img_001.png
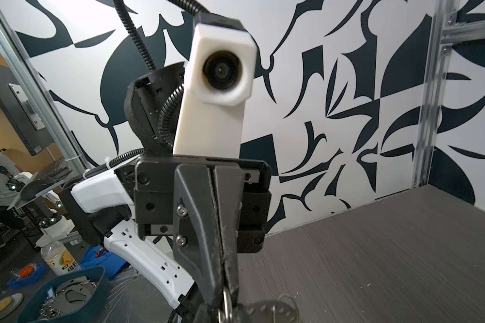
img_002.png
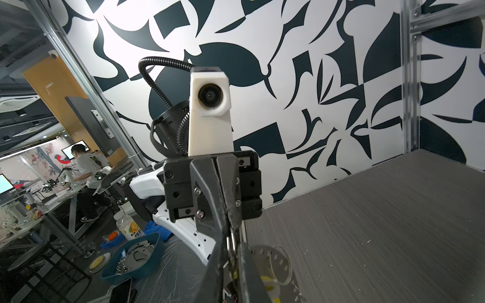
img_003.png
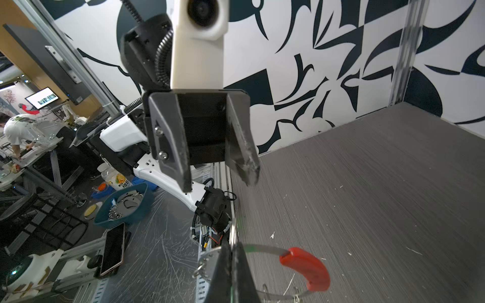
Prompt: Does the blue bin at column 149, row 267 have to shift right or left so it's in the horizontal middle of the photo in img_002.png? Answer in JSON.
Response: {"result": "right"}

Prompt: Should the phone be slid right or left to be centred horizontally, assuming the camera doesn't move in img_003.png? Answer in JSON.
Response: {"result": "right"}

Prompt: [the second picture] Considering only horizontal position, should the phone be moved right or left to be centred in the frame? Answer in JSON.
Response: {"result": "right"}

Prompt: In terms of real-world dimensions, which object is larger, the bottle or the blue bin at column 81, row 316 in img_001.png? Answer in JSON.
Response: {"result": "blue bin"}

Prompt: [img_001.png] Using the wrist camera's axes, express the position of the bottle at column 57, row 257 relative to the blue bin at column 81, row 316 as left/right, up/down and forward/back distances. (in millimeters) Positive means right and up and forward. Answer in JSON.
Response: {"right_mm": -149, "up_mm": 126, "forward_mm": 110}

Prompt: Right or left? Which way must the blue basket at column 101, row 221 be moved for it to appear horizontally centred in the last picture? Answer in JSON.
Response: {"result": "right"}

